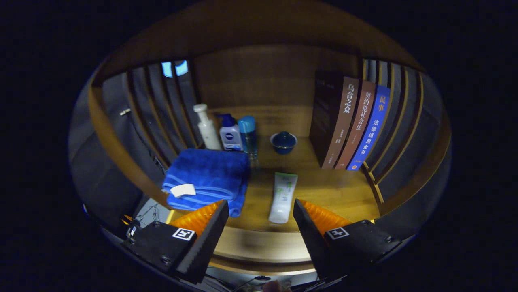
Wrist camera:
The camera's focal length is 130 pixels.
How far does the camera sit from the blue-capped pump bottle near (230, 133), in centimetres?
34.8 cm
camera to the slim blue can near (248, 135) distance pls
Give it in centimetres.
30.9 cm
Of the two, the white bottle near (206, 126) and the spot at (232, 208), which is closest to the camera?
the spot at (232, 208)
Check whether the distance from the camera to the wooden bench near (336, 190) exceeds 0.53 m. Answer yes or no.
no
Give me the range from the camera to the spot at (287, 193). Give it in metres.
0.247 m
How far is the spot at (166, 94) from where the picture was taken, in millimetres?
228 mm
